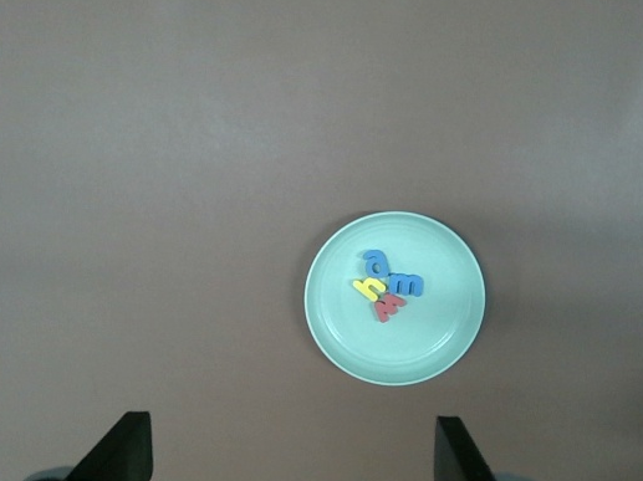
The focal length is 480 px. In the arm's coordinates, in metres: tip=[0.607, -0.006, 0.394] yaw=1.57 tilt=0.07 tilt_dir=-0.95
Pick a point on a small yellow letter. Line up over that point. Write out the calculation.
Small yellow letter: at (365, 288)
Where the gripper would land: (336, 266)
Offset right in the image ≈ 0.033 m
Offset up in the image ≈ -0.025 m
Image right, in the arm's axes = (cos(yaw), sin(yaw)) = (cos(1.57), sin(1.57)) = (0.001, 1.000)
Image up, in the arm's axes = (-sin(yaw), cos(yaw)) = (-1.000, 0.001)
Move = offset right · image right + offset up · image up = 0.033 · (0.001, 1.000) + (-0.025) · (-1.000, 0.001) = (0.025, 0.033) m
New position = tip + move = (0.607, -0.006) + (0.025, 0.033) = (0.632, 0.027) m
Length of the move = √(0.025² + 0.033²) = 0.041 m
Lined up before the move (within 0.02 m)? 0.041 ≥ 0.02, so no
